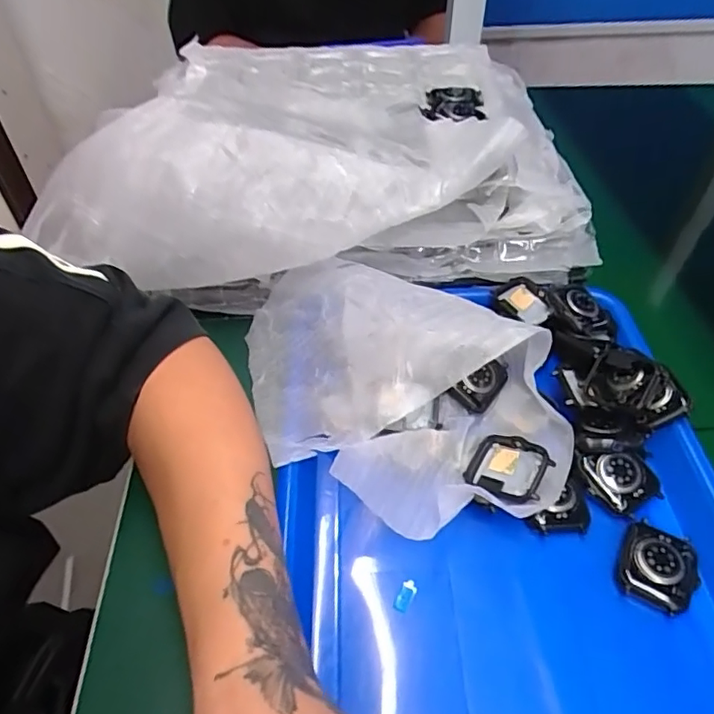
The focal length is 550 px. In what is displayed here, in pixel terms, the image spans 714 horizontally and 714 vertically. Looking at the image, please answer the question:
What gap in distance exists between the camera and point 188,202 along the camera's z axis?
0.381 metres

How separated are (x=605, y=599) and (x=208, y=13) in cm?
106.3

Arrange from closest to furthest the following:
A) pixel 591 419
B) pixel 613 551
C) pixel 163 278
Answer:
pixel 613 551
pixel 591 419
pixel 163 278

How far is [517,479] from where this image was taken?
32.1cm

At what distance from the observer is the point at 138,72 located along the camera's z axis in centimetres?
114.5

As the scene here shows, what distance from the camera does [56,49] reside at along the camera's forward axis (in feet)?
4.065

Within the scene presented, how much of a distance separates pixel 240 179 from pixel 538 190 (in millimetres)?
217

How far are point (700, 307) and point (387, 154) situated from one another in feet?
2.861

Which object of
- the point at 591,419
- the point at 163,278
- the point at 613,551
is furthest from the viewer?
the point at 163,278

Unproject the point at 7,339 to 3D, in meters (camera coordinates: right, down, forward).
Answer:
(-0.165, -0.008, 0.262)

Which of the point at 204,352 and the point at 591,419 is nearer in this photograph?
the point at 204,352

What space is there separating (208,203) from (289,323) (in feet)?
0.321

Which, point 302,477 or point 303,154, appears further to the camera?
point 303,154

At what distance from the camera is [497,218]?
0.406m

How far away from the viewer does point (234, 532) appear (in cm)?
22.2

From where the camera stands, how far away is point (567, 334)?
391 millimetres

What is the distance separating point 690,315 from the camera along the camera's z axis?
1014 mm

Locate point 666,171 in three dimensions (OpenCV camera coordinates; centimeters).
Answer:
(47.2, -28.3, 84.5)

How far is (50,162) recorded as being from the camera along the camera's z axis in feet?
4.312

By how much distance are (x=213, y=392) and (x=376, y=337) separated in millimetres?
107

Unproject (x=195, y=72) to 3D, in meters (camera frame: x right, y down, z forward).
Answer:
(-0.159, -0.279, 0.544)

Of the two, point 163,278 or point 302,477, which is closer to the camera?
point 302,477

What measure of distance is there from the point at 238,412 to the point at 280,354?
0.103 m
